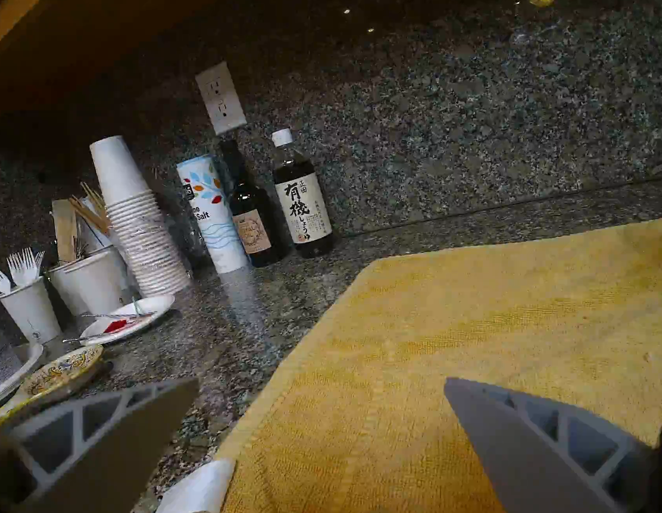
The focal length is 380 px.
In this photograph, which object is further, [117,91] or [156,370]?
[117,91]

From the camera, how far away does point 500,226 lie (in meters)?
0.507

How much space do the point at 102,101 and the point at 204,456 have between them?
779mm

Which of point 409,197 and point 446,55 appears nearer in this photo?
point 446,55

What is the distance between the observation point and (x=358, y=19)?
1.826ft

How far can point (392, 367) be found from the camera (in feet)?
0.902

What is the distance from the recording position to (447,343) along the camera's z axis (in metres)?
0.284

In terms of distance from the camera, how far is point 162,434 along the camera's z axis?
88 millimetres

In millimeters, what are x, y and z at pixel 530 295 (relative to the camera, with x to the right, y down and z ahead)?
(170, 32, 314)

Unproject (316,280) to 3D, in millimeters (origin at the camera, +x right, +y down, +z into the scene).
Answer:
(-17, 32, 511)

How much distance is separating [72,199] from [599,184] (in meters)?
0.979

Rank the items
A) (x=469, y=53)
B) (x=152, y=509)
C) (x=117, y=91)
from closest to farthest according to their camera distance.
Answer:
(x=152, y=509)
(x=469, y=53)
(x=117, y=91)

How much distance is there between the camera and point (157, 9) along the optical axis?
564 mm

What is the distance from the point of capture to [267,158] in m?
0.678

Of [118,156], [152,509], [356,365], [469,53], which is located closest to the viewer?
[152,509]

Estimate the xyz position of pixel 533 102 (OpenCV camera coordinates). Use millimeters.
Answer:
(292, -223, 529)

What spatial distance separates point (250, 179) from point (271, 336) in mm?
345

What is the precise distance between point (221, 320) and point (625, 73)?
647mm

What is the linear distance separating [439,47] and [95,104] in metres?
0.680

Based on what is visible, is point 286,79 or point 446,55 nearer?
point 446,55

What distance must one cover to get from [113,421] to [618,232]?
1.529 feet

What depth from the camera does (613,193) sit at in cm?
50.3

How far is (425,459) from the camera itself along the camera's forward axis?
189 millimetres
